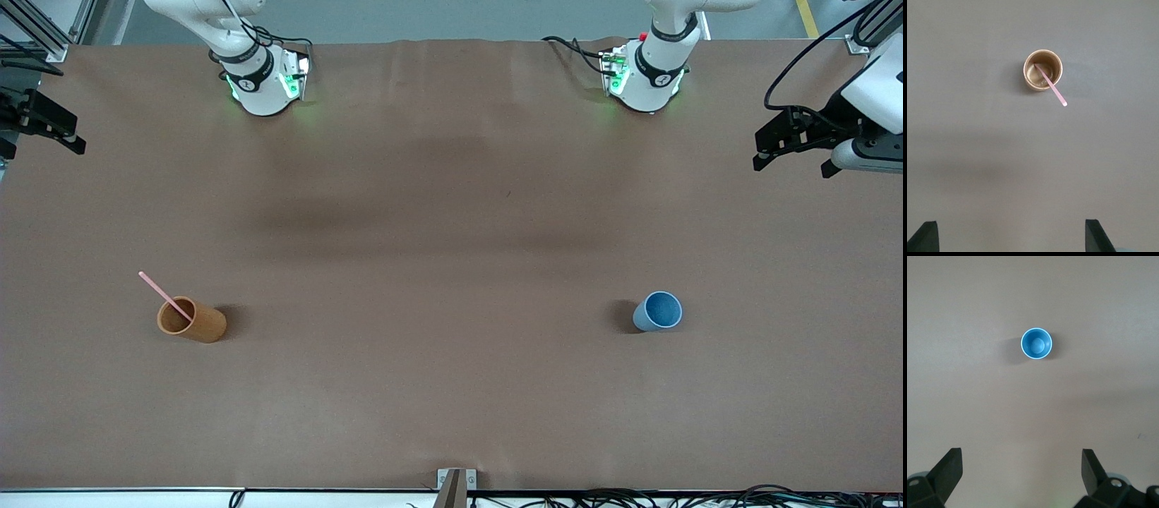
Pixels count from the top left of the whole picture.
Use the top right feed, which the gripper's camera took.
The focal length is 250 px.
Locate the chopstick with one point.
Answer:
[1055,92]

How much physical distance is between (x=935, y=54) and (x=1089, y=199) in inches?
22.32

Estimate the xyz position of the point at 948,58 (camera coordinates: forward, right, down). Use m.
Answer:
(0.640, -0.217, -0.174)

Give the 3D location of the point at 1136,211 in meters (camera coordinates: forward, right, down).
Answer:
(0.697, 0.291, 0.242)

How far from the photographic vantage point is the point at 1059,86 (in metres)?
0.65

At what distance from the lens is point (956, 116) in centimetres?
65.8

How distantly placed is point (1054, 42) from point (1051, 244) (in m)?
0.56

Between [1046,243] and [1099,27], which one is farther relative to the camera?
[1046,243]

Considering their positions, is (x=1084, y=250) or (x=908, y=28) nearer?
(x=908, y=28)

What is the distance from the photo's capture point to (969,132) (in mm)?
664

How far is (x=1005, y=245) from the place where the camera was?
2.313 feet

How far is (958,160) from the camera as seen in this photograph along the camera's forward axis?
67.3cm

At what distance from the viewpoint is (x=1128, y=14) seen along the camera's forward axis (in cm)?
63.5

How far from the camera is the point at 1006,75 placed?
648 mm

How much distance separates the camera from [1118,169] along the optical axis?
68.2cm

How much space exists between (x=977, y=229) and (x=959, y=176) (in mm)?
165

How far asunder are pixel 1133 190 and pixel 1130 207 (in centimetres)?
5.2

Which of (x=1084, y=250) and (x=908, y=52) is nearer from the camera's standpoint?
(x=908, y=52)
